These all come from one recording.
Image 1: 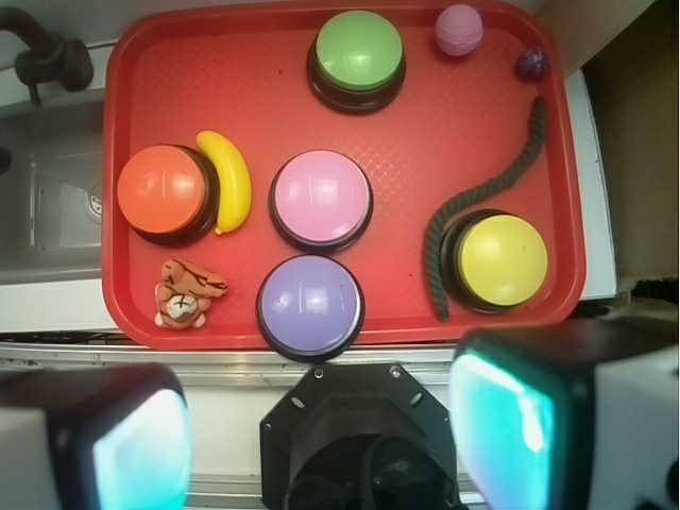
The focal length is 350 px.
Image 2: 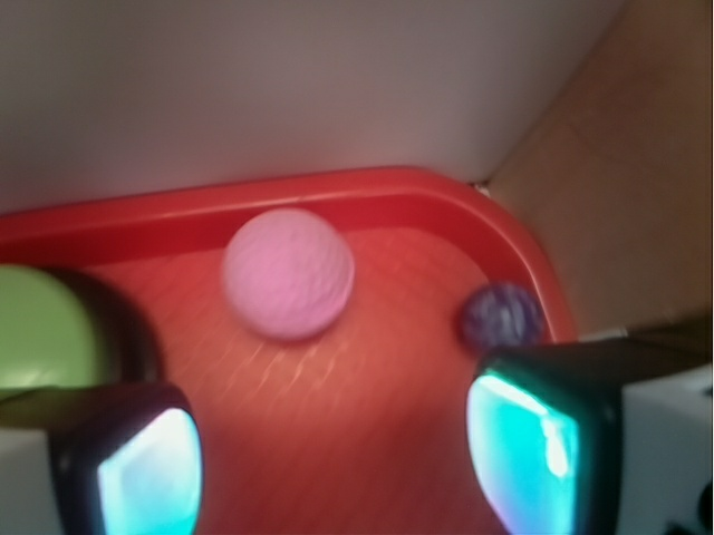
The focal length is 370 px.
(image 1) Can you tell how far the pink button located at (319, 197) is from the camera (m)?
0.292 m
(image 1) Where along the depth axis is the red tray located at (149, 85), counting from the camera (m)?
0.331 m
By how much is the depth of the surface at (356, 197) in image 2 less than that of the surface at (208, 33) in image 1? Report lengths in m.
0.203 m
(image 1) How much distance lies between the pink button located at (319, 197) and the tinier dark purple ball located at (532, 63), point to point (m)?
0.241 m
